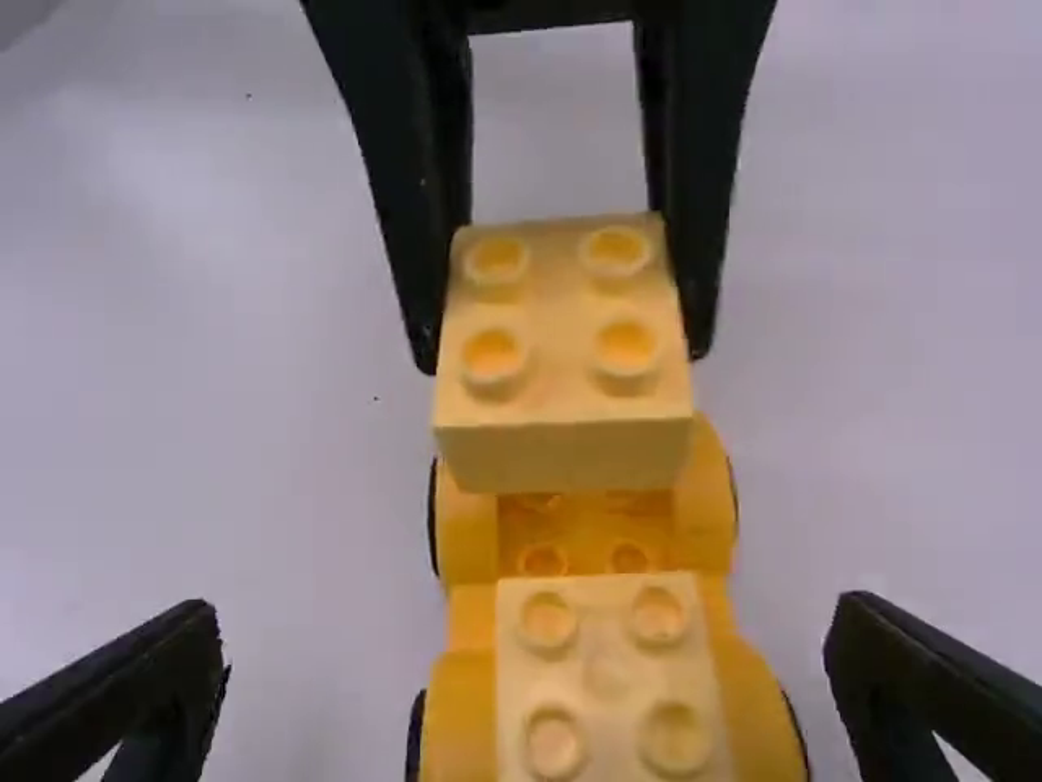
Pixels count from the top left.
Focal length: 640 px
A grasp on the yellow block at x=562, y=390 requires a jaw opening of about 33 mm.
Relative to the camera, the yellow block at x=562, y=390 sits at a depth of 82 mm.
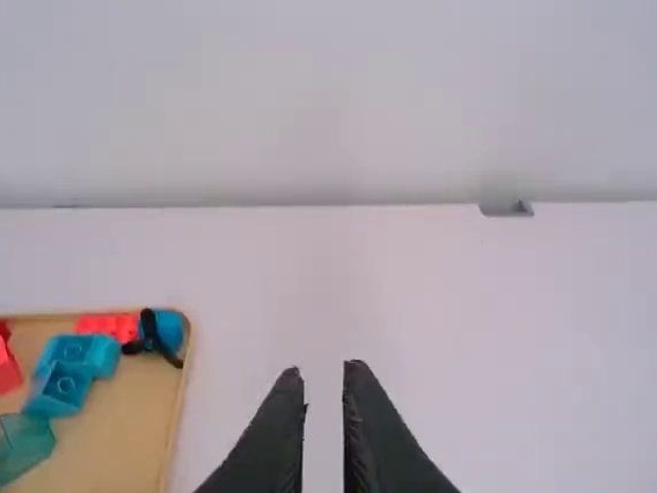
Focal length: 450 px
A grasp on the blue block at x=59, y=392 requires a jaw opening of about 39 mm.
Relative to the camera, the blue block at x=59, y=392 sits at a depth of 341 mm.
